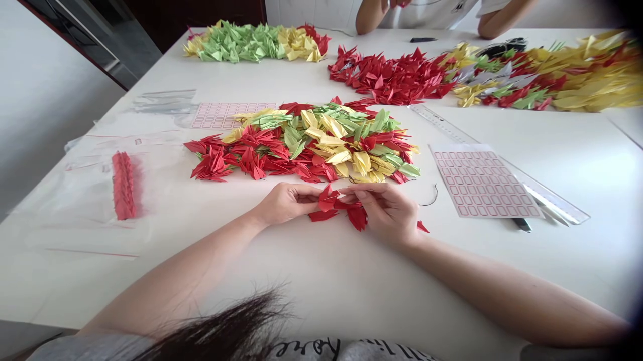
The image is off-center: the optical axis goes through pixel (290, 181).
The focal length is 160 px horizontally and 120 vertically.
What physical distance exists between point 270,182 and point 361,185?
0.171 m

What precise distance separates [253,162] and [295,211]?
5.81 inches

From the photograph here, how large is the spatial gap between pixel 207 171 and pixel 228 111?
0.236 metres

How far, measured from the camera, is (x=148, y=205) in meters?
0.296

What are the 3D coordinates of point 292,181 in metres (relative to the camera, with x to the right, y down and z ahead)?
(0.003, 0.001, 0.312)

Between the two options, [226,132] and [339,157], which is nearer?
[339,157]

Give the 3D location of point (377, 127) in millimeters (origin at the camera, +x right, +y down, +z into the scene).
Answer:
(165, -137, 305)

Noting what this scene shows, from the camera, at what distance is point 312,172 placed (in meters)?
0.301

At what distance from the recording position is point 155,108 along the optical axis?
40.9 cm

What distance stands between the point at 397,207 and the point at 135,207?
0.433 metres

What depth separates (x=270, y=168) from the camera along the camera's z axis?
309mm

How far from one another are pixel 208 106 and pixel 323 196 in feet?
1.388

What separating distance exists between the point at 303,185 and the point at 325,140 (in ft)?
0.406

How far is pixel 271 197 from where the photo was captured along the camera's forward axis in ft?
0.778

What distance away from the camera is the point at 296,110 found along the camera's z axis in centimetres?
35.4

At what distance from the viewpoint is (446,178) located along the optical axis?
12.02 inches

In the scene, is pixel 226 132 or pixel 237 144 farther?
pixel 226 132

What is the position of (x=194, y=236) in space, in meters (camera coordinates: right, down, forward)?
(-0.159, 0.121, 0.262)

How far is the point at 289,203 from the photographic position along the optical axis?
229 mm

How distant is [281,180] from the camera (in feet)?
1.030
